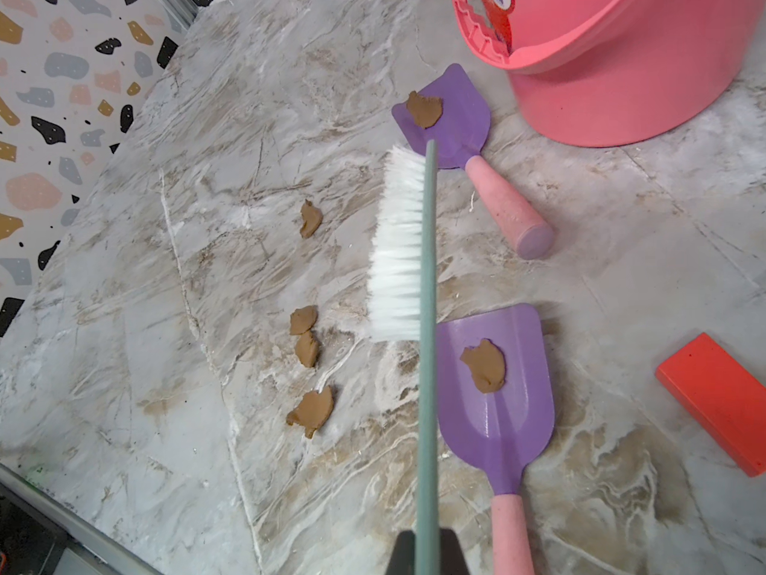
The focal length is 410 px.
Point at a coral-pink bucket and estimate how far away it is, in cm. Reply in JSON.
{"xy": [626, 54], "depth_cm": 22.0}
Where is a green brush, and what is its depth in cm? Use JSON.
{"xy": [402, 243], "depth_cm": 12.4}
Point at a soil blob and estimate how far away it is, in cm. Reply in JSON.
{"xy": [424, 108], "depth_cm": 35.5}
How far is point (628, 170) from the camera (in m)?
0.278
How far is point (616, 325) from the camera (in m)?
0.242
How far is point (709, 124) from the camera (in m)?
0.269
